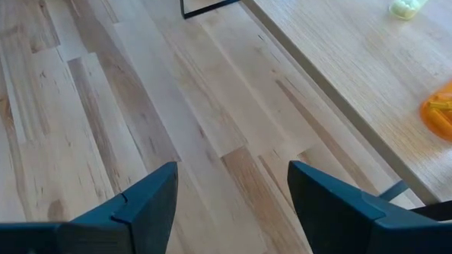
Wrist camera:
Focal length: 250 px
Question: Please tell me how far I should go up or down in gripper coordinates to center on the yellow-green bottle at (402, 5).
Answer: up by 8.3 centimetres

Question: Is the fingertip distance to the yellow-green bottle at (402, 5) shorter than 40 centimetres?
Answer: yep

